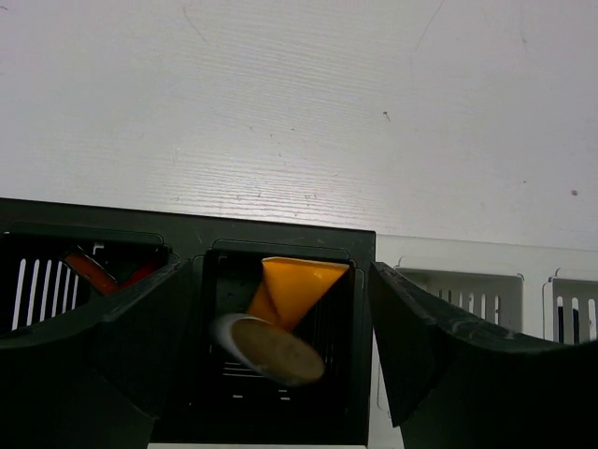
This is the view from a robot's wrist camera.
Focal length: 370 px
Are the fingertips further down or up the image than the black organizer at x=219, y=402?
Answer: up
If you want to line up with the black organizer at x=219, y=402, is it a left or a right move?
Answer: left
